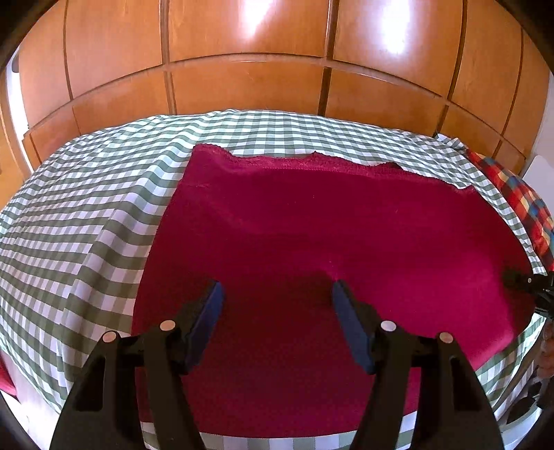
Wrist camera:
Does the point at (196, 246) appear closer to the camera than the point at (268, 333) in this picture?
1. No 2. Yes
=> 1
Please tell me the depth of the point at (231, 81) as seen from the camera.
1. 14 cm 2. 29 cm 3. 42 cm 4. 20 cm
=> 3
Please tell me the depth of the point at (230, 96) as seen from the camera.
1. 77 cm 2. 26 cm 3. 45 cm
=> 3
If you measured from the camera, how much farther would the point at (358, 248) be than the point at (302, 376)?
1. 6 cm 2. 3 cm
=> 1
